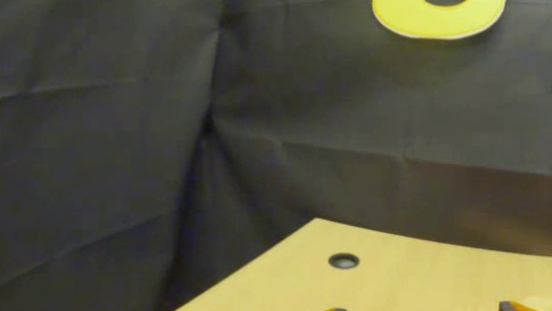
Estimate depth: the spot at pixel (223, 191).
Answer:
The image puts the spot at pixel (223, 191) at a depth of 100.7 cm.
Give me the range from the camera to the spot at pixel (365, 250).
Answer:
Relative to the camera, the spot at pixel (365, 250) sits at a depth of 59.6 cm.
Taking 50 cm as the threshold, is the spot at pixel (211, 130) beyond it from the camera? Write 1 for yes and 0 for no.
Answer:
1
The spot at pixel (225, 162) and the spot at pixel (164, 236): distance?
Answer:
The spot at pixel (164, 236) lies at a distance from the spot at pixel (225, 162) of about 31.0 cm.
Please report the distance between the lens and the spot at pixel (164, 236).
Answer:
The spot at pixel (164, 236) is at a depth of 89.8 cm.
